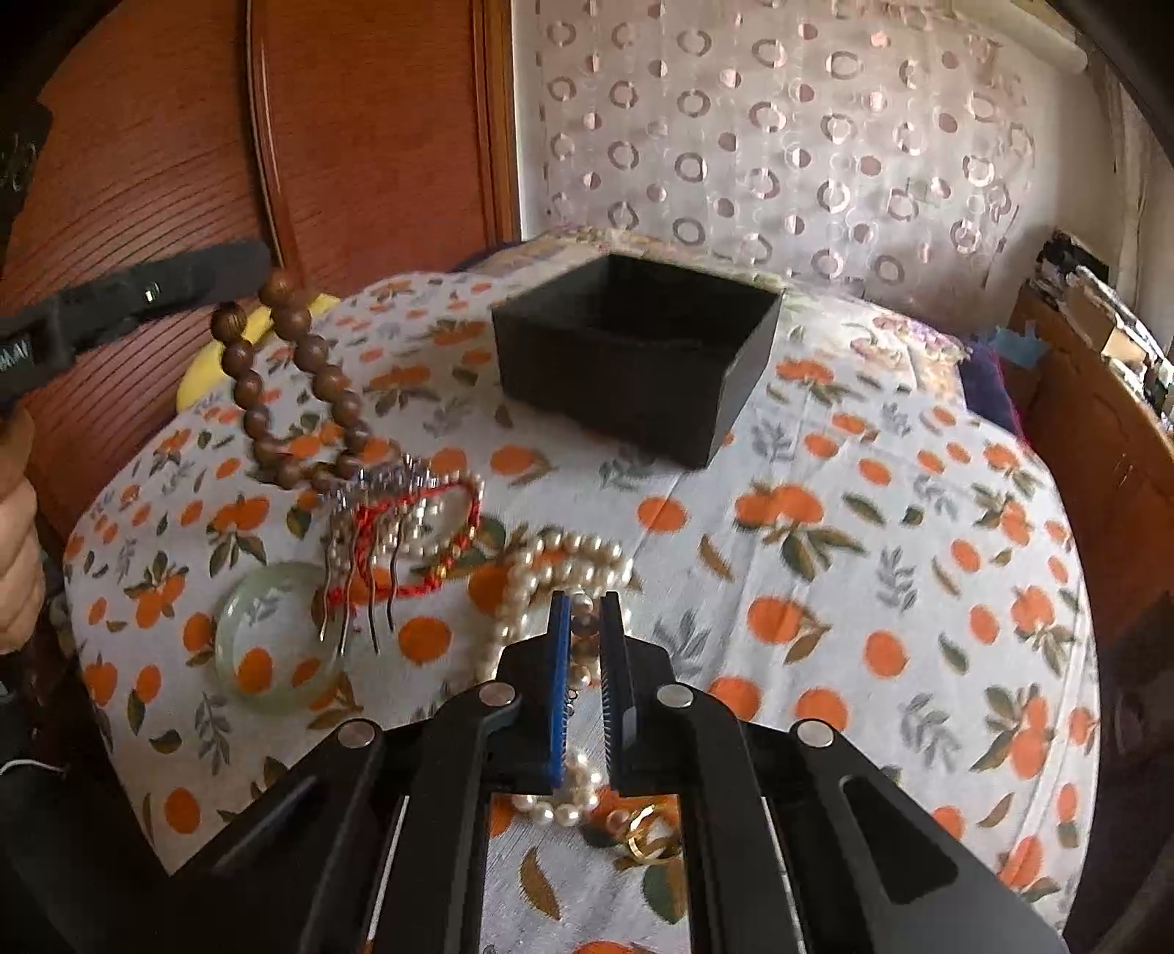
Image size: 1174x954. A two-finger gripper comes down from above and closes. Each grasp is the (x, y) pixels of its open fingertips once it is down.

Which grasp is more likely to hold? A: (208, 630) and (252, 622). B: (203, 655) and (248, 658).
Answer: A

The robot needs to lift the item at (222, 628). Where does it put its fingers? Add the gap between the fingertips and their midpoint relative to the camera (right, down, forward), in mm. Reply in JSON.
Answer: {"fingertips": [[209, 630], [249, 628]], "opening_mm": 27, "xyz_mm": [-160, 60, 150]}

